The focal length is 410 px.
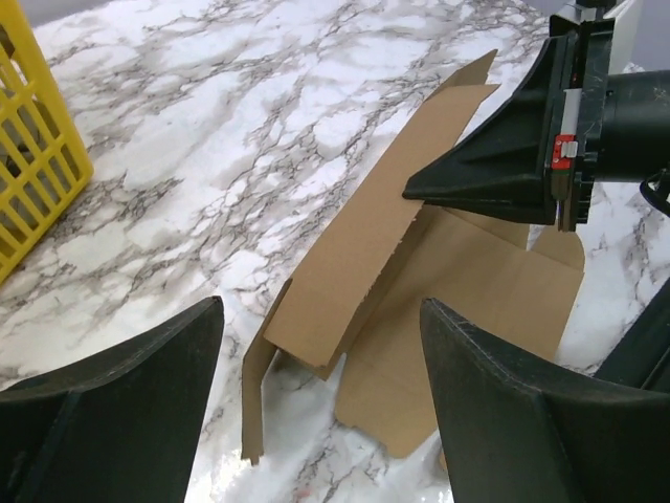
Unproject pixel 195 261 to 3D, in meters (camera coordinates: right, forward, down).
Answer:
(-0.124, 0.356, 0.004)

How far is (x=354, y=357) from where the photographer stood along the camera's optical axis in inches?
12.61

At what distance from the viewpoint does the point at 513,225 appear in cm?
37.1

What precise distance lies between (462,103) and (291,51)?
0.298 metres

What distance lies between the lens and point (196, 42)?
50.7 cm

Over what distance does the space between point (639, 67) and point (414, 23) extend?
30.3 centimetres

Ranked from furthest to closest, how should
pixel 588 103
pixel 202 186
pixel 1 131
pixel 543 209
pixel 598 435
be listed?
pixel 202 186 > pixel 1 131 > pixel 543 209 > pixel 588 103 > pixel 598 435

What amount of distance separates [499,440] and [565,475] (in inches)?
0.76

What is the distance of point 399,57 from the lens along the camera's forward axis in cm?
51.2

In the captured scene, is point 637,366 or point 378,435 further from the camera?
point 637,366

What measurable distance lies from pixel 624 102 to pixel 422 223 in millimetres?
200

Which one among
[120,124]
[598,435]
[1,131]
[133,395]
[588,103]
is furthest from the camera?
[120,124]

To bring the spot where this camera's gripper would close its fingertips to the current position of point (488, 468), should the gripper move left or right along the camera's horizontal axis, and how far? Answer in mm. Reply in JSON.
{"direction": "right", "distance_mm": 38}

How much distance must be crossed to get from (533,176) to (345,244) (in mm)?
107

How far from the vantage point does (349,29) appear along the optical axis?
536mm

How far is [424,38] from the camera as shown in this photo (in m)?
0.535

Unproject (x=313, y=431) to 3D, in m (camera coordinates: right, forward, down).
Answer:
(-0.017, 0.294, 0.126)

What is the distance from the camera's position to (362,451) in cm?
28.9

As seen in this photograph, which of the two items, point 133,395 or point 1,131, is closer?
point 133,395

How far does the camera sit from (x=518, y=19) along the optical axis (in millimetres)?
569

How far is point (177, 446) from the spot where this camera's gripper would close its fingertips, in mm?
63

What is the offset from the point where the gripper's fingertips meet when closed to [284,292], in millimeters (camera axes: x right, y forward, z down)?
(-25, 95, 3)

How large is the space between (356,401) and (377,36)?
18.01 inches

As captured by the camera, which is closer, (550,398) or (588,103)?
(550,398)

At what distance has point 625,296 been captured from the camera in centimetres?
36.1

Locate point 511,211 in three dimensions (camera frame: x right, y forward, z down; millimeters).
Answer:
(100, 235, -26)

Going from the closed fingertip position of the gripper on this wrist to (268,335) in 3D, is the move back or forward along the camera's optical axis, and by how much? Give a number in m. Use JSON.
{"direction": "forward", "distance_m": 0.087}
